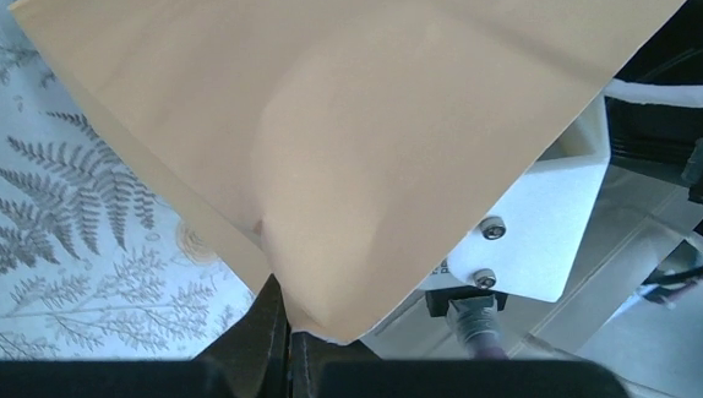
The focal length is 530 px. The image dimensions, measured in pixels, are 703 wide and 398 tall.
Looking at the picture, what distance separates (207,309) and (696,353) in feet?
1.75

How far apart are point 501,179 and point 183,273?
0.29 meters

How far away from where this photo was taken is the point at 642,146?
6.71 inches

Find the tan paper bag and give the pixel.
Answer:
[368, 94]

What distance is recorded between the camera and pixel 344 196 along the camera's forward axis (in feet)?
0.44

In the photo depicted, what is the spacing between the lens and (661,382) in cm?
58.2

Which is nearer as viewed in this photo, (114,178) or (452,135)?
(452,135)

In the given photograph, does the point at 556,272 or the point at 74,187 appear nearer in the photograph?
the point at 556,272

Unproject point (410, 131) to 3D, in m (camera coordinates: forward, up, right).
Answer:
(0.141, 0.018, 0.015)

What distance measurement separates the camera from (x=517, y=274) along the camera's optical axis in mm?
135

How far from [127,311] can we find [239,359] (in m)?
0.31

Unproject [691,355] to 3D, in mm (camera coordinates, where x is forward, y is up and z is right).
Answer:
(596, -169, 364)

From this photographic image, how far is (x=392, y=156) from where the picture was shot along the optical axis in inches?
5.44

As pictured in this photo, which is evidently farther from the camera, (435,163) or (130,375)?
(435,163)

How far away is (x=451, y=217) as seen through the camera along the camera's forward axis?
0.415 feet

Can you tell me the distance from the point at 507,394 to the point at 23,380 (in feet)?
0.10

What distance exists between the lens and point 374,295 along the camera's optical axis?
0.12 metres

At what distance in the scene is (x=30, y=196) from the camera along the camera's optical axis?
1.050ft
